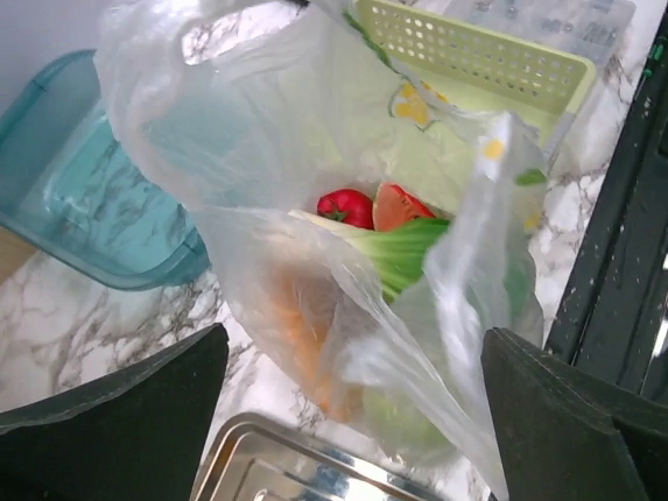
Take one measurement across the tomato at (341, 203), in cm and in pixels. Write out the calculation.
Physical span ≈ 5.3 cm
Opposite edges: (320, 197), (373, 213)
Apparent span = √((373 − 320)² + (213 − 197)²) = 55 px
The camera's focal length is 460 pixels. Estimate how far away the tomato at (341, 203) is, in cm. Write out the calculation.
Distance = focal length × physical span ÷ apparent span = 460 × 5.3 ÷ 55 = 44.3 cm
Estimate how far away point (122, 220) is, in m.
0.59
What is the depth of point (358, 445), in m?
0.45
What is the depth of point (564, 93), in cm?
48.7
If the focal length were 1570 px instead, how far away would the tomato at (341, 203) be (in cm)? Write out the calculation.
Distance = focal length × physical span ÷ apparent span = 1570 × 5.3 ÷ 55 = 151.3 cm
